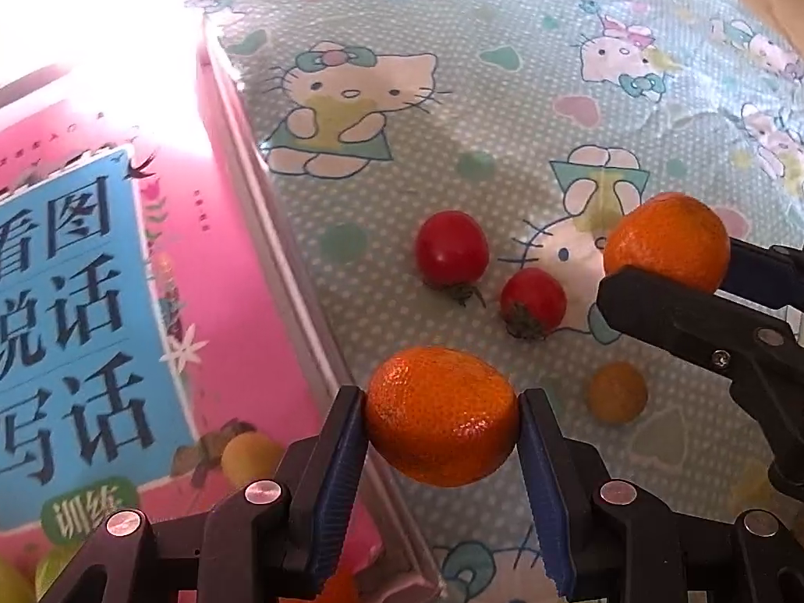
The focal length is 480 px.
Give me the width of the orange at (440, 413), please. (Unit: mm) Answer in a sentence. A gripper closing on the orange at (440, 413) needs an opening of about 36 millimetres.
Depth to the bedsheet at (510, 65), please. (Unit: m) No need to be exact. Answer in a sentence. Measured from the camera, the bedsheet at (510, 65) is 0.29 metres away.
